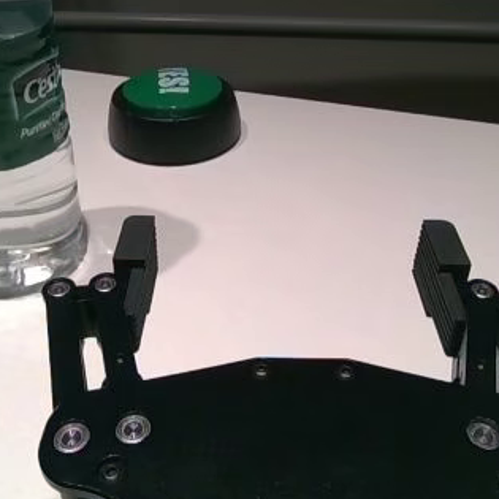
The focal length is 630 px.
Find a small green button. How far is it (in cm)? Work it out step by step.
Location: (170, 92)
Endpoints: (122, 92), (220, 92)
Size in pixels = 220 − 122 = 98 px
True size ≈ 6.1 cm
Distance from the camera = focal length × true size ÷ size in pixels = 630 × 6.1 ÷ 98 = 39.2 cm
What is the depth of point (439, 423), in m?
0.104
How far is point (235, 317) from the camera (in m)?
0.276
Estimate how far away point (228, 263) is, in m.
0.307
